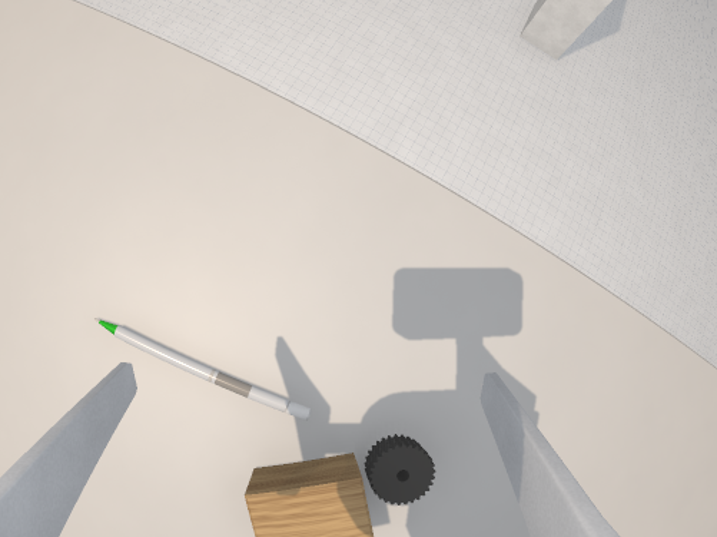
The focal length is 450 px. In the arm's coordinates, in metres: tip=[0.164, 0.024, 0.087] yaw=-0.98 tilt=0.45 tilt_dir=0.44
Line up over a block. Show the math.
Block: at (311, 514)
Spot straight below the gripper: (306, 352)
Error right in the picture ~ 0.003 m
Error up in the picture ~ -0.077 m
Picture right, in the arm's axes = (cos(yaw), sin(yaw)) = (cos(-0.98), sin(-0.98)) = (0.557, -0.830)
Picture up, in the arm's axes = (-sin(yaw), cos(yaw)) = (0.830, 0.557)
Move = error right * picture right + error up * picture up = 0.003 * (0.557, -0.830) + (-0.077) * (0.830, 0.557) = (-0.062, -0.045) m
New position = tip + move = (0.164, 0.024) + (-0.062, -0.045) = (0.102, -0.021) m
Distance to move = sqrt((-0.062)**2 + (-0.045)**2) = 0.077 m
Lined up before the move (within 0.02 m)? 0.077 >= 0.02, so no
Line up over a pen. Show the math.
Pen: at (208, 373)
Spot straight below the gripper: (306, 352)
Error right in the picture ~ -0.054 m
Error up in the picture ~ -0.012 m
Picture right, in the arm's axes = (cos(yaw), sin(yaw)) = (cos(-0.98), sin(-0.98)) = (0.557, -0.830)
Picture up, in the arm's axes = (-sin(yaw), cos(yaw)) = (0.830, 0.557)
Move = error right * picture right + error up * picture up = -0.054 * (0.557, -0.830) + (-0.012) * (0.830, 0.557) = (-0.040, 0.038) m
New position = tip + move = (0.164, 0.024) + (-0.040, 0.038) = (0.124, 0.062) m
Distance to move = sqrt((-0.040)**2 + 0.038**2) = 0.055 m
Lined up before the move (within 0.02 m)? 0.055 >= 0.02, so no
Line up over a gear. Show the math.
Gear: at (394, 460)
Spot straight below the gripper: (306, 352)
Error right in the picture ~ 0.046 m
Error up in the picture ~ -0.056 m
Picture right, in the arm's axes = (cos(yaw), sin(yaw)) = (cos(-0.98), sin(-0.98)) = (0.557, -0.830)
Picture up, in the arm's axes = (-sin(yaw), cos(yaw)) = (0.830, 0.557)
Move = error right * picture right + error up * picture up = 0.046 * (0.557, -0.830) + (-0.056) * (0.830, 0.557) = (-0.021, -0.069) m
New position = tip + move = (0.164, 0.024) + (-0.021, -0.069) = (0.143, -0.045) m
Distance to move = sqrt((-0.021)**2 + (-0.069)**2) = 0.072 m
Lined up before the move (within 0.02 m)? 0.072 >= 0.02, so no
